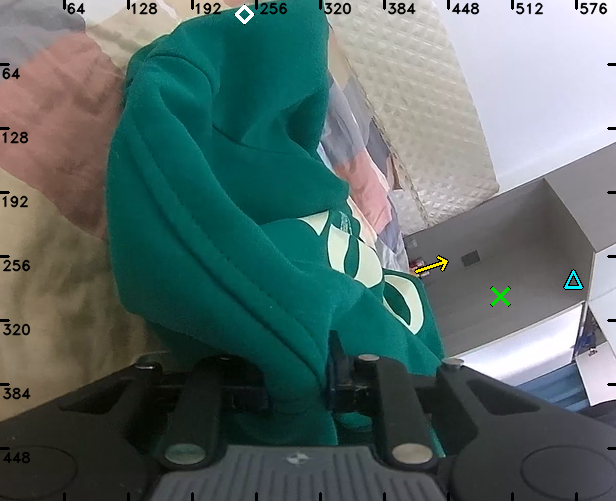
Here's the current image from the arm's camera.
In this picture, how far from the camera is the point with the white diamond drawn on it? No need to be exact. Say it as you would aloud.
Nineteen centimetres
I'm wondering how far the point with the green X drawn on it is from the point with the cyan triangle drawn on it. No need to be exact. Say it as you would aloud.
Thirty-seven centimetres
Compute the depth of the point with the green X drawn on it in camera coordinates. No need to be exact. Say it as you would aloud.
One hundred sixty-three centimetres
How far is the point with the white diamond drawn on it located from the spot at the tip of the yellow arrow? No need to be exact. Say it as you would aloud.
One hundred sixty-nine centimetres
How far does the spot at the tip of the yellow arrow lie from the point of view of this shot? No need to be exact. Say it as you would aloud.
One hundred seventy-two centimetres
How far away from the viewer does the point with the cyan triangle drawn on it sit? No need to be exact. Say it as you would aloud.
One hundred forty-four centimetres
